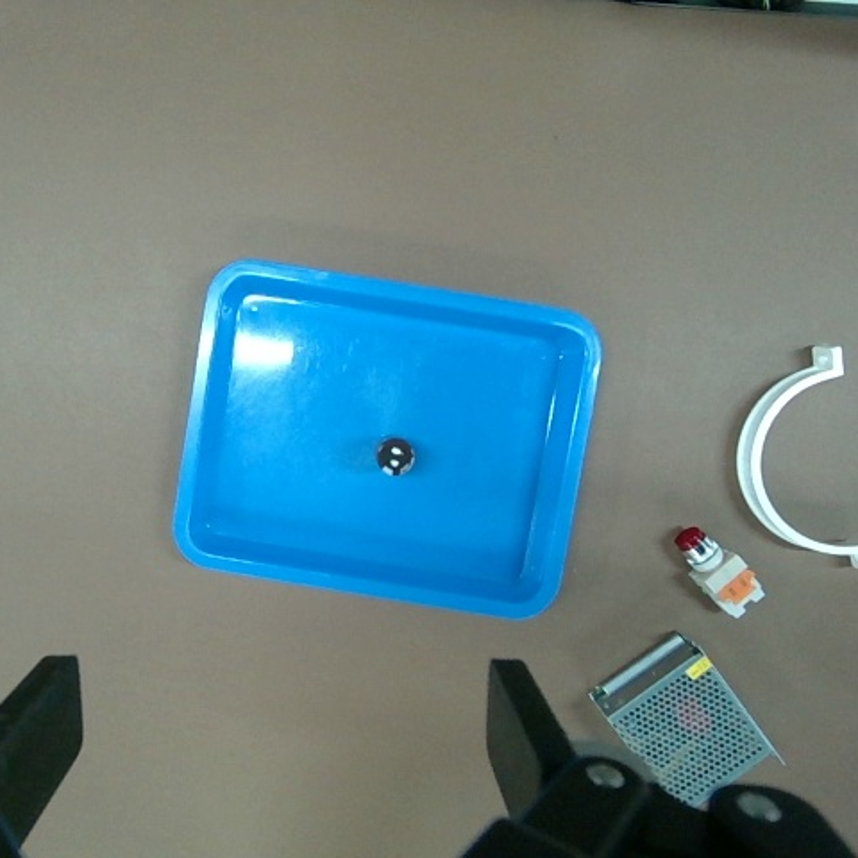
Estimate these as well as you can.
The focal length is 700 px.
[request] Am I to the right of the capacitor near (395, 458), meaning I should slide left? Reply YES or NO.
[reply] NO.
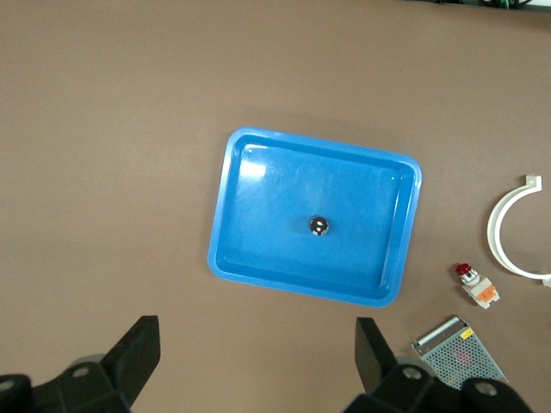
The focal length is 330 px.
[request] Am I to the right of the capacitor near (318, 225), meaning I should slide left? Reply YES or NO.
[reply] NO.
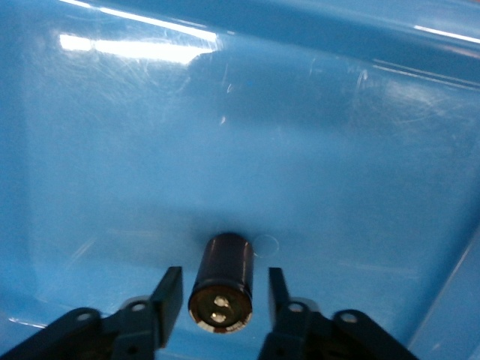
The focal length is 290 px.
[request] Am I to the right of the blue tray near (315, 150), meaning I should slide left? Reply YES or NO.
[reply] NO.
